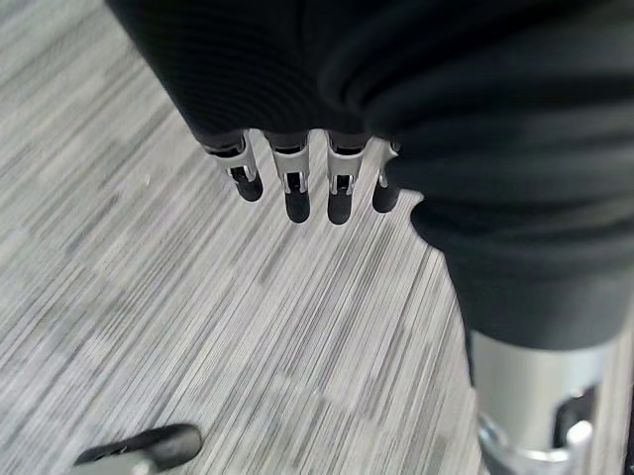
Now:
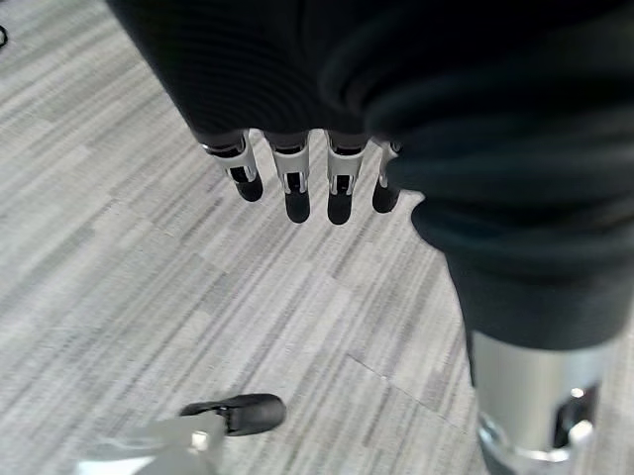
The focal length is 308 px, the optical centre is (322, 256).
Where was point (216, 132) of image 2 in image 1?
on the gripper
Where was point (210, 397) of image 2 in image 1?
[112, 438]
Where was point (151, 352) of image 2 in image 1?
[36, 392]
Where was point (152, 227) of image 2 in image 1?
[24, 238]
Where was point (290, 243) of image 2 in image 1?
[207, 249]
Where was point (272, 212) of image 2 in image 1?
[183, 211]
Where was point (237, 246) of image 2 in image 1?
[138, 257]
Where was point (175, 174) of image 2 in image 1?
[53, 167]
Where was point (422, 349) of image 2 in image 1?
[357, 356]
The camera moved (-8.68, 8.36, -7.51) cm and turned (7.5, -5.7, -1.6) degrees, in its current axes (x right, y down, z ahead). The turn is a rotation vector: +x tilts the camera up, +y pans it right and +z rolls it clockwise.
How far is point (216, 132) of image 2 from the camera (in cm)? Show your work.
Same point in image 1: it moves with the camera, so can't triangulate
Depth by eye ≈ 8.1 cm
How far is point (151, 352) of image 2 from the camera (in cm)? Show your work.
Same point in image 1: (36, 392)
Lens distortion: small
Corrected for the turn = (36, 392) rotated by (-7.5, 5.7, 1.6) degrees = (69, 421)
Shift in x = 69 - 151 = -82 px
Pixels from centre = 69 - 322 = -253 px
Depth = (focal length × move right - pixels from centre × move ahead) / shift = (308 × (-8.68) - (-253) × (-7.51)) / (-82) = (-2673.44 - 1900.03) / (-82) = -4573.47 / (-82) = 55.8 cm
